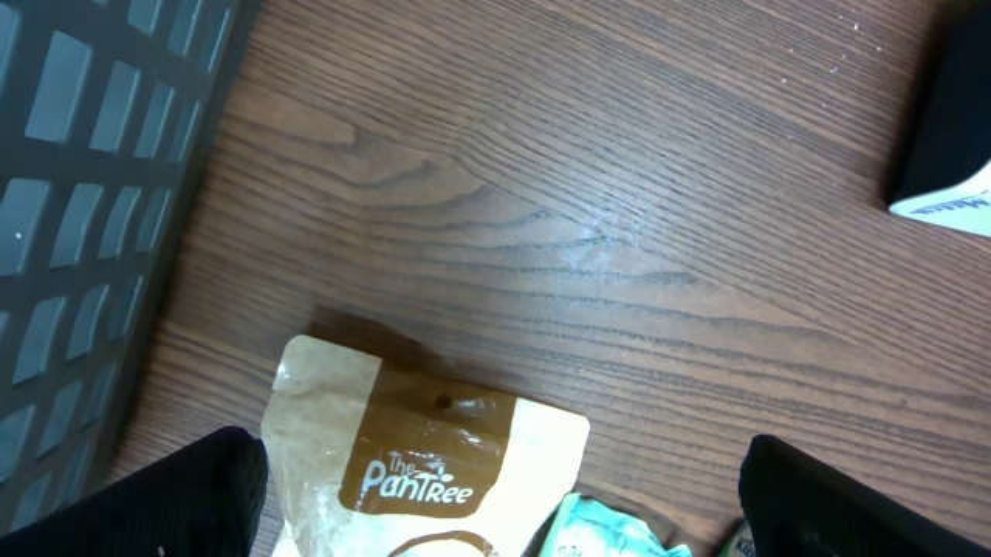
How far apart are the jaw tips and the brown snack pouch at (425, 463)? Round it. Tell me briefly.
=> Around 0.14m to the brown snack pouch at (425, 463).
